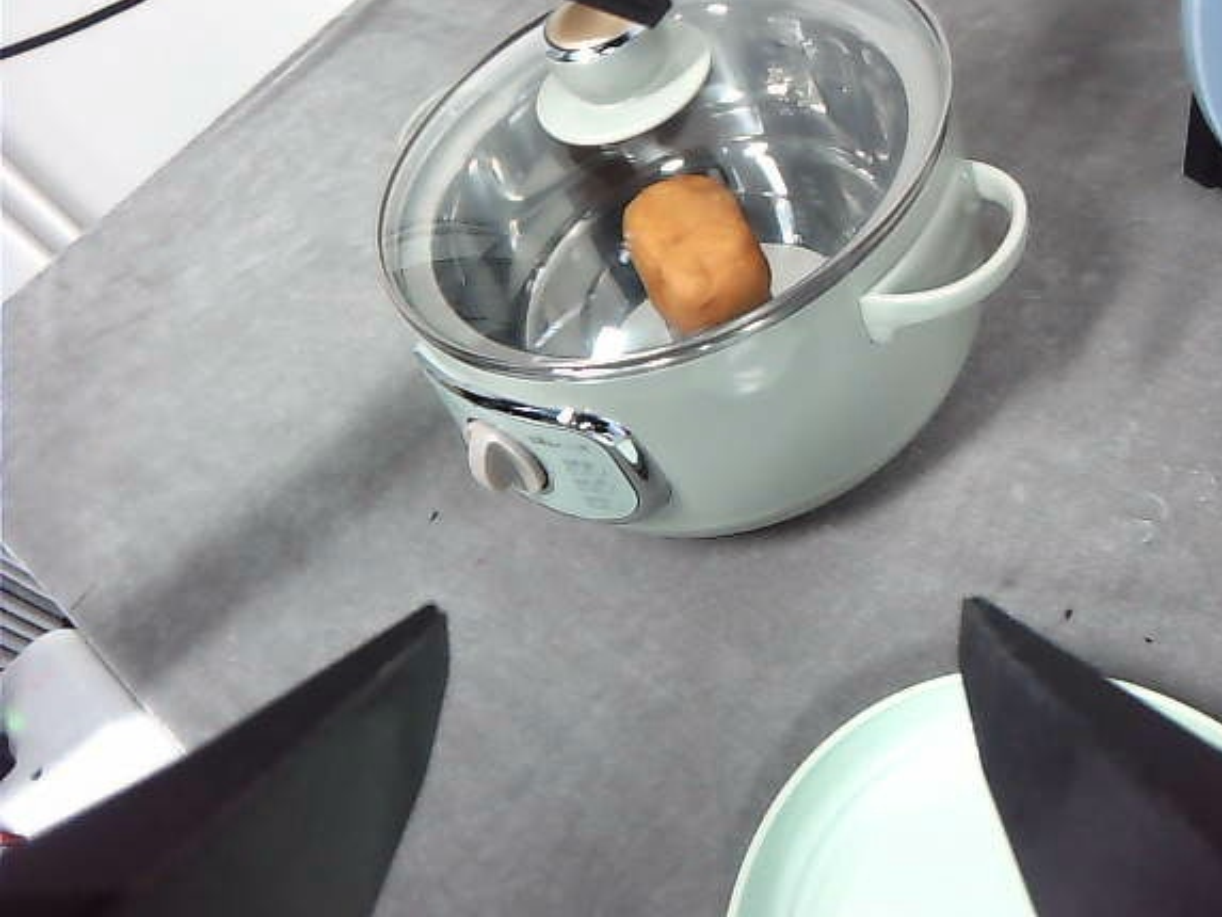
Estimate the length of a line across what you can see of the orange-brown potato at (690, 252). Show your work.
Real span ≈ 5.2 cm
Edges: (640, 276), (748, 225)
Span in pixels = sqrt((748 - 640)^2 + (276 - 225)^2) = 119 px
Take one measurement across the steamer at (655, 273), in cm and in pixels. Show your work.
Real span ≈ 21.7 cm
Edges: (429, 381), (949, 135)
Span in pixels = sqrt((949 - 429)^2 + (381 - 135)^2) = 575 px
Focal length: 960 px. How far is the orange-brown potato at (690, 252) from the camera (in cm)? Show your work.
Depth = focal length * real span / span in pixels = 960 * 5.2 / 119 = 41.9 cm
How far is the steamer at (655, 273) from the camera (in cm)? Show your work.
Depth = focal length * real span / span in pixels = 960 * 21.7 / 575 = 36.2 cm
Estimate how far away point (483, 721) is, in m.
0.41
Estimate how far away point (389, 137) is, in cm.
70.7
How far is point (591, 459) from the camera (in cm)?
35.2
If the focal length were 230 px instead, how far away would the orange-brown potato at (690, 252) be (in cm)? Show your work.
Depth = focal length * real span / span in pixels = 230 * 5.2 / 119 = 10.1 cm
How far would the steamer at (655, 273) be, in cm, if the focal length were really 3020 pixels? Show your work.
Depth = focal length * real span / span in pixels = 3020 * 21.7 / 575 = 114.0 cm
